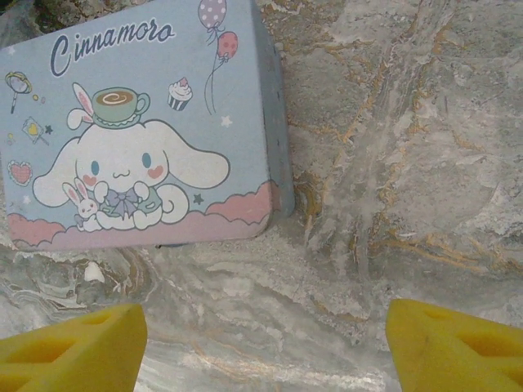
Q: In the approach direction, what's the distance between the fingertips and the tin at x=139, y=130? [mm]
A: Around 101 millimeters to go.
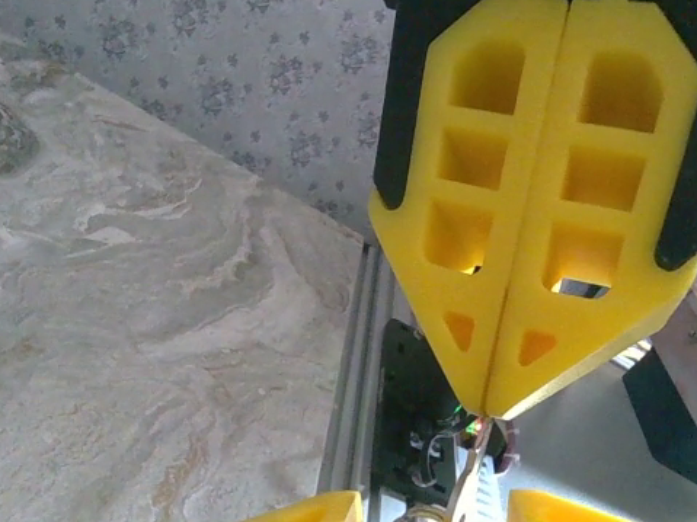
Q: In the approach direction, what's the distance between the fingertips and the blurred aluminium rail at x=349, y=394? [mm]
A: Around 312 millimeters to go.
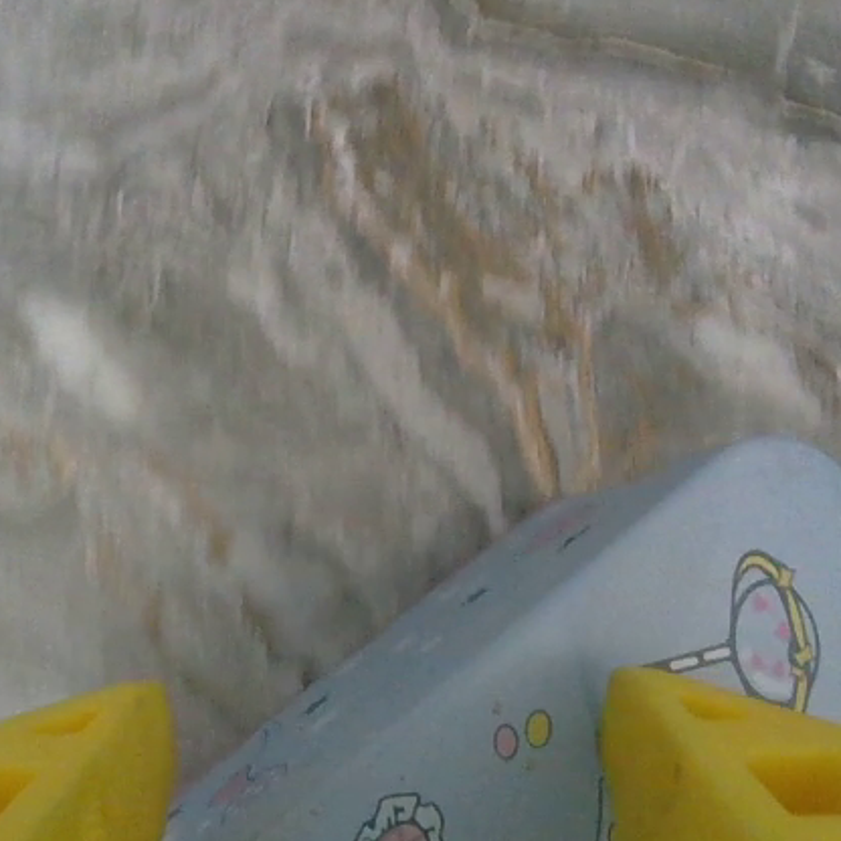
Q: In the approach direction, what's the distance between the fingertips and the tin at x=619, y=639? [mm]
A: Around 10 millimeters to go.
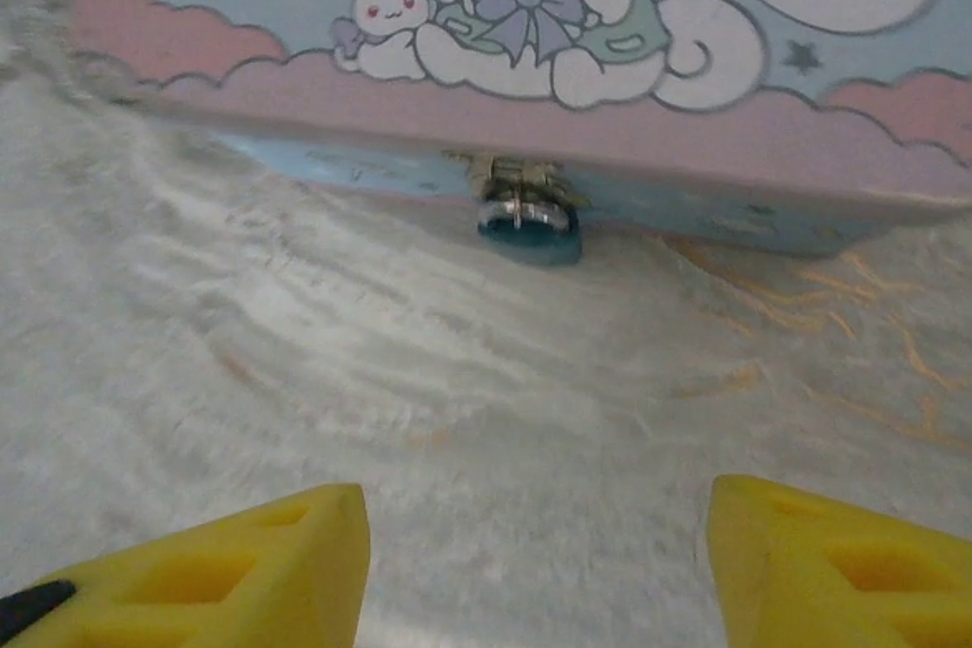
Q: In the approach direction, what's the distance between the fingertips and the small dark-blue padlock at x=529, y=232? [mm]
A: Around 69 millimeters to go.
